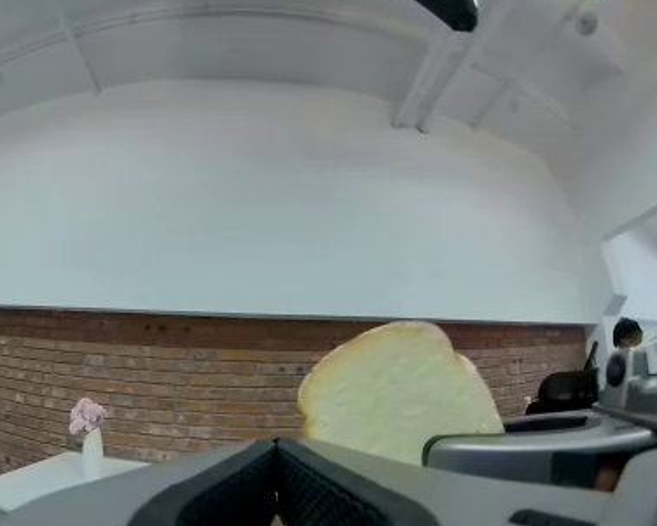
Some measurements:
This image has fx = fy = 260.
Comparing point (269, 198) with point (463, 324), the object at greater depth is point (463, 324).
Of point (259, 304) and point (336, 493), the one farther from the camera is point (259, 304).
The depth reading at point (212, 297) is 1014 millimetres.
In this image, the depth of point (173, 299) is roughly 963 millimetres.
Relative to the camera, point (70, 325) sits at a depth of 882 millimetres.
